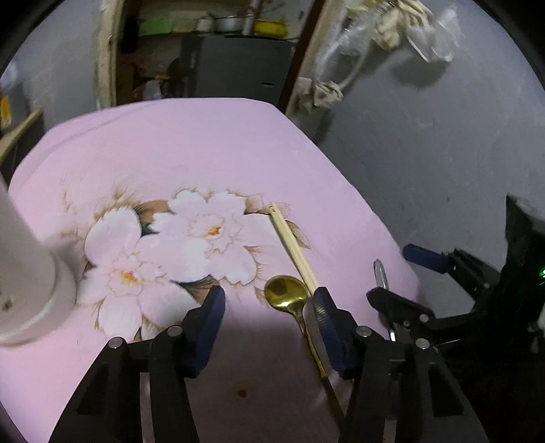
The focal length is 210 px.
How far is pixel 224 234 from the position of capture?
15.4 centimetres

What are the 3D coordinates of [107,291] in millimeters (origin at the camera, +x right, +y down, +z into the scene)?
(-104, 35, 103)

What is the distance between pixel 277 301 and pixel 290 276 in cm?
2.2

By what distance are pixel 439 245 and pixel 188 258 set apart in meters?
0.666

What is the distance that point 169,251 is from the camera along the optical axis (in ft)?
0.433

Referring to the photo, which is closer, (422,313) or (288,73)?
(422,313)

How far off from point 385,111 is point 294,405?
76.2 centimetres

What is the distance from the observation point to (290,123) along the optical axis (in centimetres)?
31.9

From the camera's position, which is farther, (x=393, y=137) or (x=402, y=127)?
(x=393, y=137)

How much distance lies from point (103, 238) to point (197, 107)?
0.840ft

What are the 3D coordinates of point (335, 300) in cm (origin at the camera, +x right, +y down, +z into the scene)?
(4.7, 4.5, 14.1)

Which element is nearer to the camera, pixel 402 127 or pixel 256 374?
pixel 256 374

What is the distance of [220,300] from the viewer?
10.9cm

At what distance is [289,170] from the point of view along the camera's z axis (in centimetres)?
22.8

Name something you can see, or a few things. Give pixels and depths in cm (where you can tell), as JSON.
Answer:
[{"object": "pink floral cloth", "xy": [211, 147], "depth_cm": 21.6}, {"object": "gold spoon", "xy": [286, 295], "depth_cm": 13.4}, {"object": "white utensil holder", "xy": [31, 273]}]

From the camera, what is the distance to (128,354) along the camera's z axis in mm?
61

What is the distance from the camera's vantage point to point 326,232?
0.185 meters

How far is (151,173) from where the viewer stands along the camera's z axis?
16.8 cm
